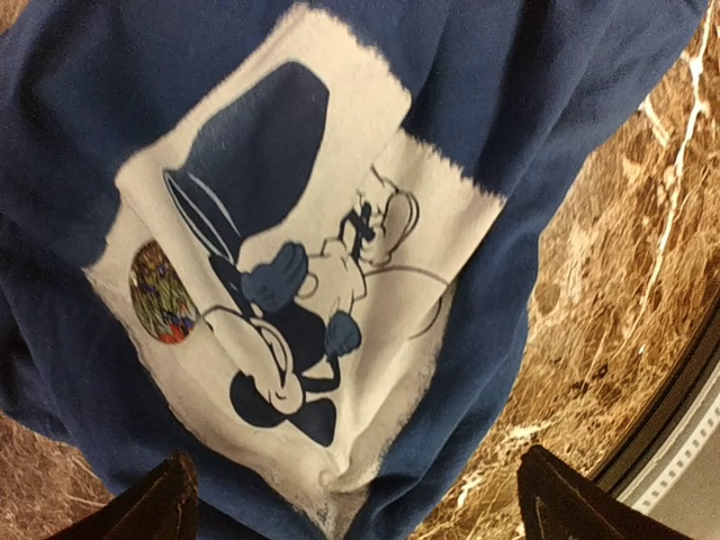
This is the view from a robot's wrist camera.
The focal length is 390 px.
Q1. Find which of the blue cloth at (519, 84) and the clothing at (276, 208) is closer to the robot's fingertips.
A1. the clothing

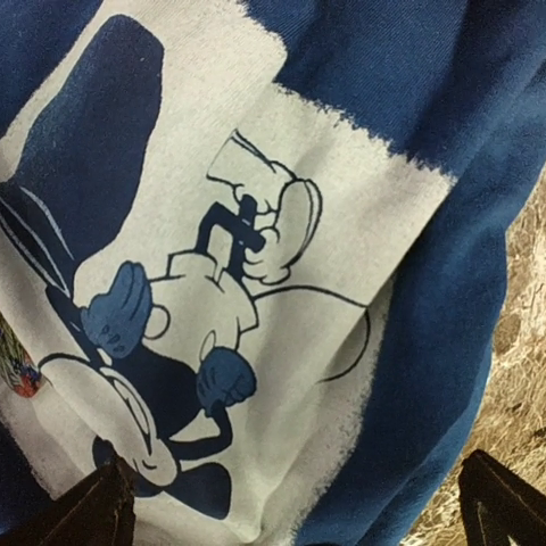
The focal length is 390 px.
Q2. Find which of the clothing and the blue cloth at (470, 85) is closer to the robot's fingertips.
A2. the clothing

